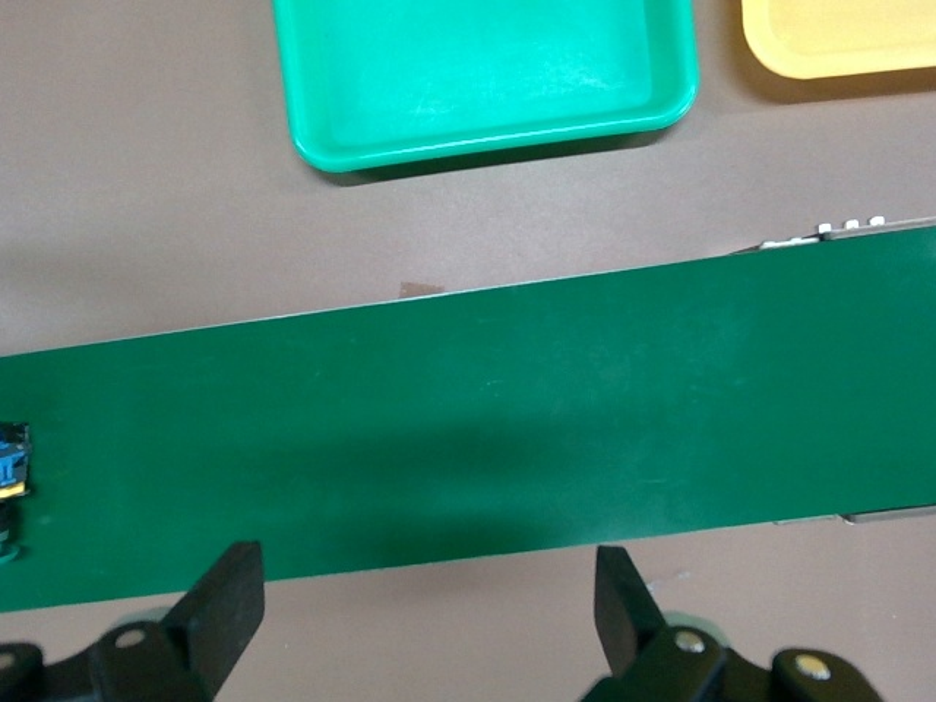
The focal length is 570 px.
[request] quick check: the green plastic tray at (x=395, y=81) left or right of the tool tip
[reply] Left
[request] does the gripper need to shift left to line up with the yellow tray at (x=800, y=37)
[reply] No
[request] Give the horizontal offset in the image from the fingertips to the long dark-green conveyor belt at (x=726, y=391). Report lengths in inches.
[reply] Right by 5.9 in
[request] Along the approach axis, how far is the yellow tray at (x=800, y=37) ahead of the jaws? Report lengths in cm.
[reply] 22.1 cm
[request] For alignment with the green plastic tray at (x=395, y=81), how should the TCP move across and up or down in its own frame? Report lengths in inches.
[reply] Left by 1.5 in, up by 8.4 in
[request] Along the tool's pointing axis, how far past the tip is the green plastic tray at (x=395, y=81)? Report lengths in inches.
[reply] 9.2 in
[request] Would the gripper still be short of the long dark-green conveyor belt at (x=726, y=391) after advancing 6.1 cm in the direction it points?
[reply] Yes
